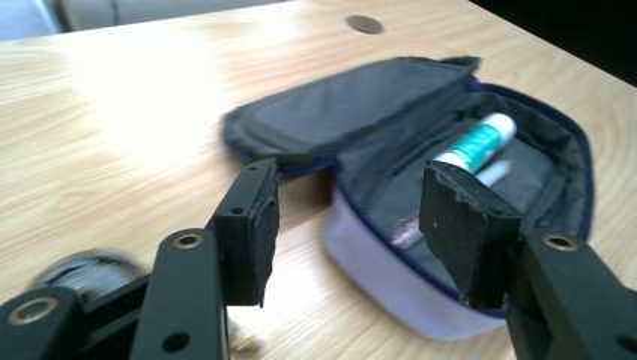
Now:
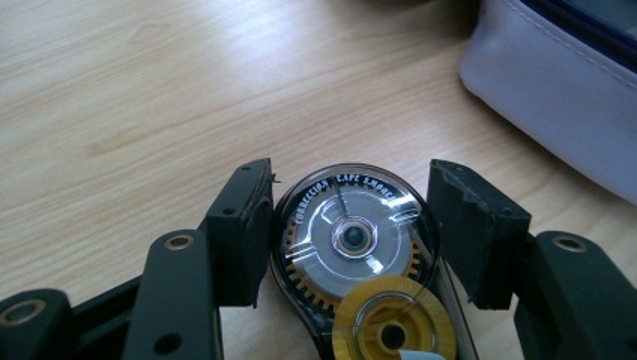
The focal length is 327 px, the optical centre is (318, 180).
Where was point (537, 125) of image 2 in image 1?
[366, 284]
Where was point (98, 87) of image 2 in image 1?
[14, 259]
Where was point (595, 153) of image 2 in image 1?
[396, 304]
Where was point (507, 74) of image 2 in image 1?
[346, 250]
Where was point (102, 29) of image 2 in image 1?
[20, 196]
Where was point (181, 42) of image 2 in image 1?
[102, 211]
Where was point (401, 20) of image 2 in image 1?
[283, 191]
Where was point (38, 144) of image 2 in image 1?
out of view
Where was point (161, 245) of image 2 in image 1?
on the gripper
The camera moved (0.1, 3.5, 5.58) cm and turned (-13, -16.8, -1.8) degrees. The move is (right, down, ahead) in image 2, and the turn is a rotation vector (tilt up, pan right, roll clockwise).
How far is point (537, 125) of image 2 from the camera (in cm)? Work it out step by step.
Match in image 1: (366, 284)
Lens distortion: small
Corrected for the turn = (366, 284) rotated by (13, 16.8, 1.8) degrees = (464, 215)
Disparity in y = 215 - 125 = 90 px
Pixels from centre = 215 - 180 = 35 px
Depth = (focal length * move down - pixels from centre * move ahead) / disparity = (327 * 3.5 - 35 * 5.58) / 90 = (1144.5 - 195.3) / 90 = 949.2 / 90 = 10.5 cm
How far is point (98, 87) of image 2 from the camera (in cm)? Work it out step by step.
Match in image 1: (14, 259)
Lens distortion: small
Corrected for the turn = (14, 259) rotated by (13, 16.8, 1.8) degrees = (161, 169)
Disparity in y = 169 - 87 = 82 px
Pixels from centre = 169 - 180 = -11 px
Depth = (focal length * move down - pixels from centre * move ahead) / disparity = (327 * 3.5 - (-11) * 5.58) / 82 = (1144.5 - (-61.38)) / 82 = 1205.88 / 82 = 14.7 cm
